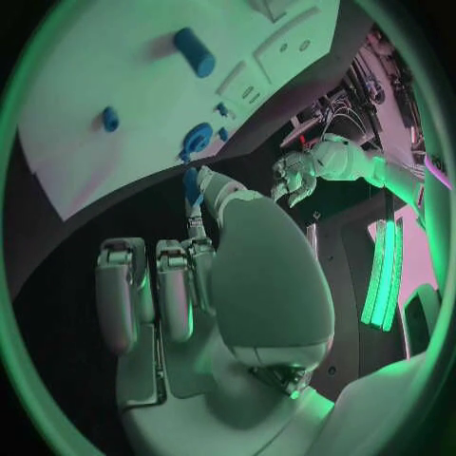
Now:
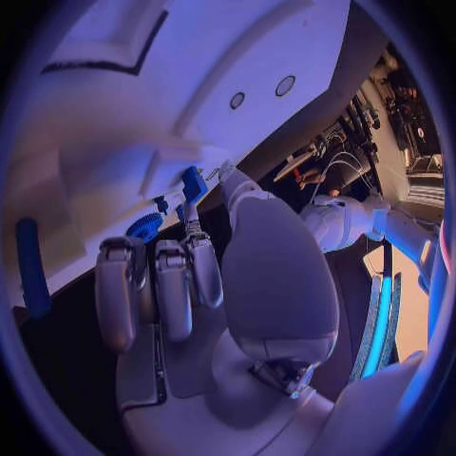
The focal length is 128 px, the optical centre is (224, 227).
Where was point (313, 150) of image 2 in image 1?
[318, 116]
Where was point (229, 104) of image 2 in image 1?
[276, 52]
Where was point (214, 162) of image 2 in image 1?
[256, 91]
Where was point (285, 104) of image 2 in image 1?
[300, 60]
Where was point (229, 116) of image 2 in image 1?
[273, 59]
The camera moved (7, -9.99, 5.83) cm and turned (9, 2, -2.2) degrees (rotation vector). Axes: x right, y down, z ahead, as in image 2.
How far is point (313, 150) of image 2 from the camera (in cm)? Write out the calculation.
Match in image 1: (318, 116)
Lens distortion: too large to triangulate
Estimated depth: about 110.5 cm
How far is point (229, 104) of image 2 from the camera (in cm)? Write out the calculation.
Match in image 1: (276, 52)
Lens distortion: too large to triangulate
Estimated depth: about 7.6 cm
